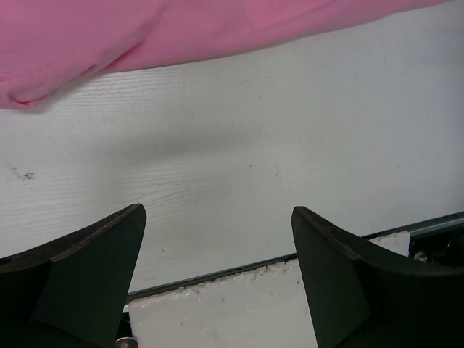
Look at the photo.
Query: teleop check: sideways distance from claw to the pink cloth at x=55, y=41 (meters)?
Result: My estimate is 0.140 meters left.
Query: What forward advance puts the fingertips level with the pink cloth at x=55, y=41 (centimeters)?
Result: About 15.4 centimeters.
